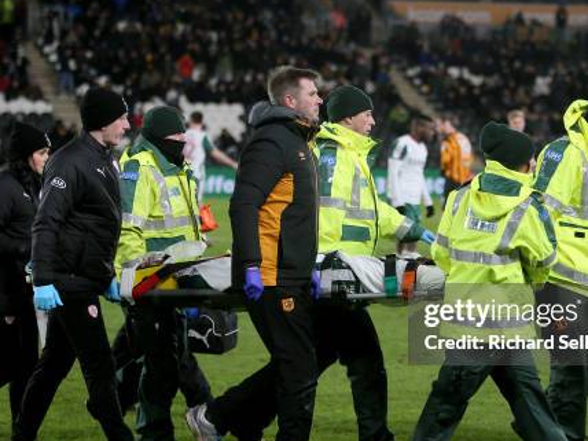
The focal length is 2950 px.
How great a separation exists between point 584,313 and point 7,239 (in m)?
3.45

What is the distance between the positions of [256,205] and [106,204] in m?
1.09

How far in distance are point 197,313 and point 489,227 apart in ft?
9.39

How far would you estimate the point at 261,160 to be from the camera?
50.0 feet

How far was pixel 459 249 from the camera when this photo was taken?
1563 cm

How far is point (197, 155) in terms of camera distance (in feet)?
182

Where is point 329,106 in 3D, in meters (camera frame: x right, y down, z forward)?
(0.22, -0.71, 18.27)

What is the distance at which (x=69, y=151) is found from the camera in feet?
51.7

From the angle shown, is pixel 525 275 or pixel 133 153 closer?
pixel 525 275

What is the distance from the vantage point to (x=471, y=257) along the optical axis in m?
15.5

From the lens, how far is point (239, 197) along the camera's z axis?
15130 mm

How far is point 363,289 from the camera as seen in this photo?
15948 millimetres

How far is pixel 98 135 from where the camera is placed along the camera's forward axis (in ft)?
52.6

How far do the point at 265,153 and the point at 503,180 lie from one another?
1.30 metres

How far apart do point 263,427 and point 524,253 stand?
8.60 feet

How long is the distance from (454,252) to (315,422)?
4243 millimetres

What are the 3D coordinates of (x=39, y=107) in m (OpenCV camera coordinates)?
(-6.89, -3.05, 79.86)

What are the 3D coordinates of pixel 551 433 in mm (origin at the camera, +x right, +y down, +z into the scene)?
(1362, 1126, 15573)

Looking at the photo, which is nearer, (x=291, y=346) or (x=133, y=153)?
(x=291, y=346)

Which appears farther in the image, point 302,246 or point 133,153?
point 133,153

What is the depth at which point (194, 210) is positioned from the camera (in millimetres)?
18948
